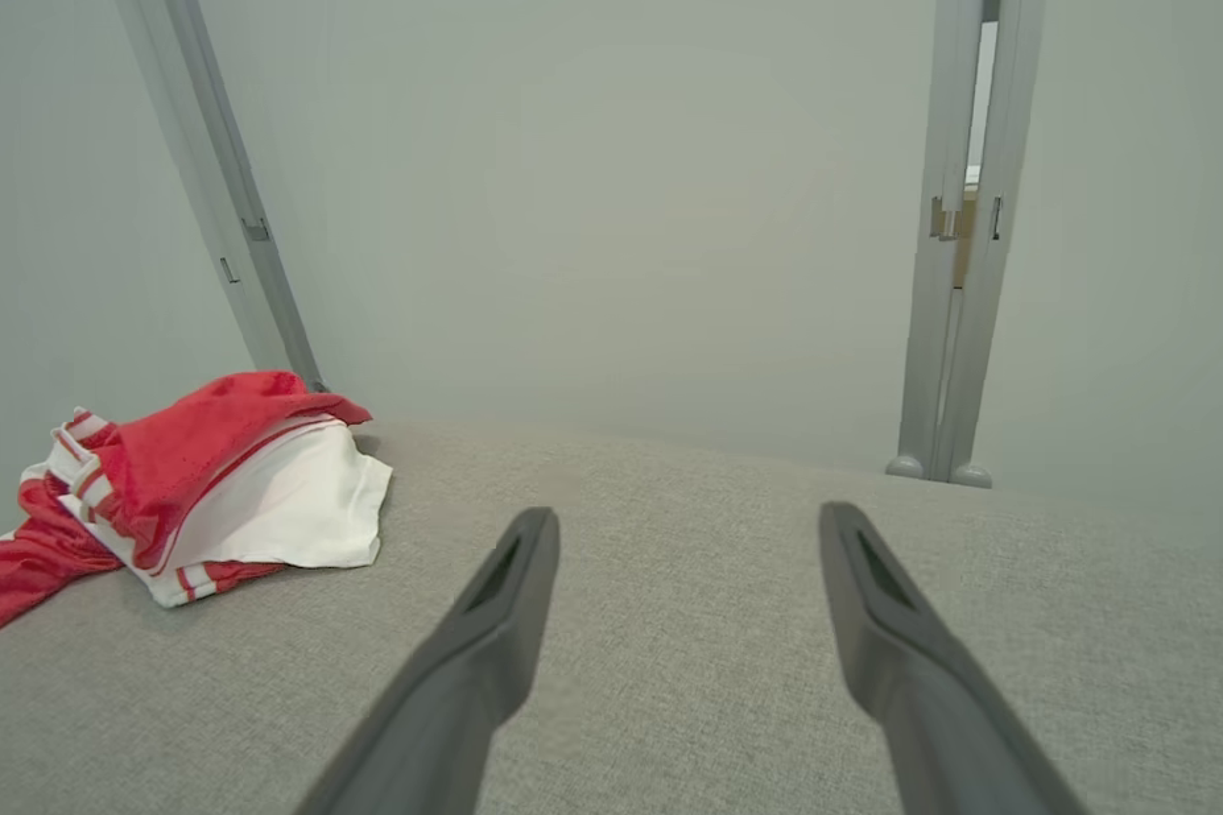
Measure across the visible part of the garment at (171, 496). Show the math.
Physical size ~ 22.5 cm
Edges: (16, 530), (364, 456)
Size in pixels = sqrt((364 - 16)**2 + (530 - 456)**2) = 356 px
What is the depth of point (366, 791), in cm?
6.1
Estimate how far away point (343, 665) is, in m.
0.295
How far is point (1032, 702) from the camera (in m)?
0.244
